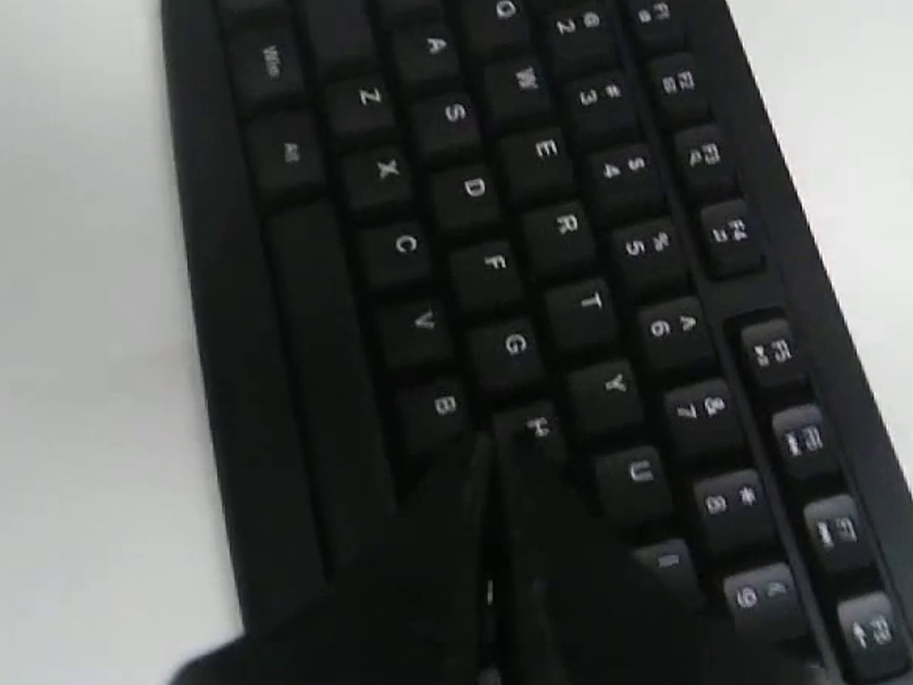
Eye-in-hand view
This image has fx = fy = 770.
Q1. The keyboard located at (490, 197): how far in front of the fingers, along the direction the hand points, in mm? Say it as you would aloud.
A1. Seventy-six millimetres

